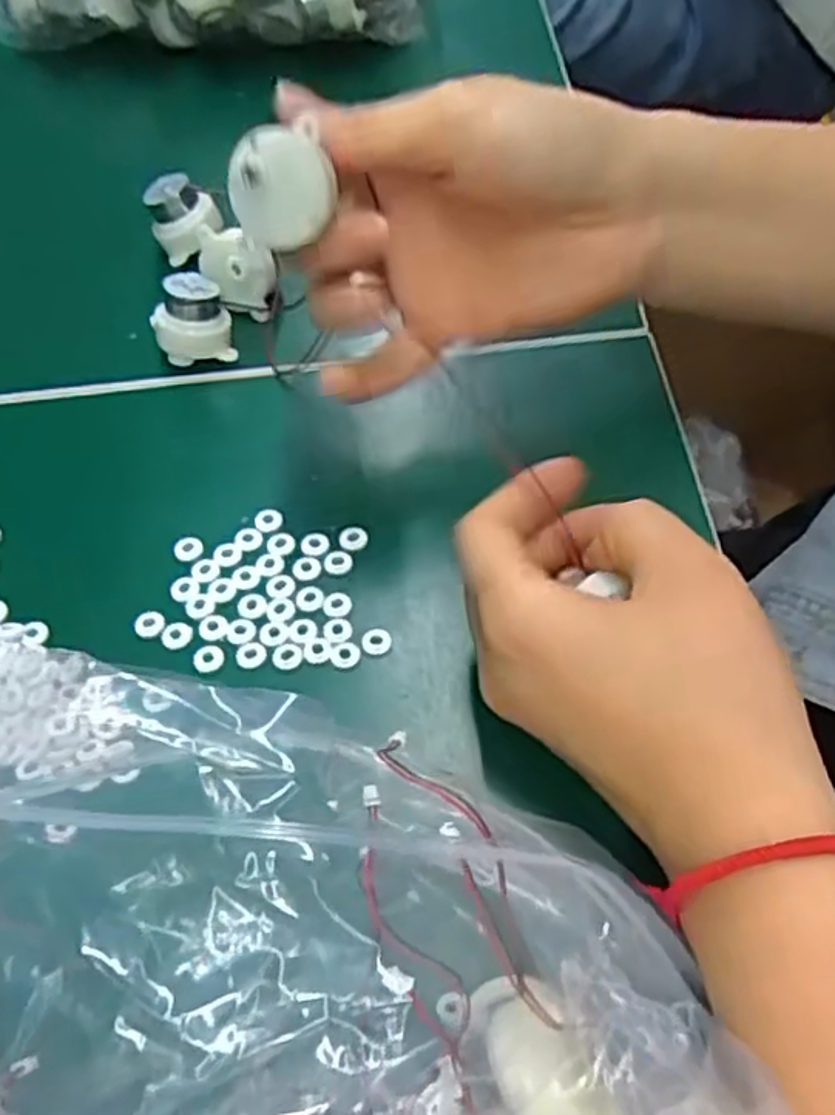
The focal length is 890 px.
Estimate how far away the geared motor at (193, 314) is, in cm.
38.2
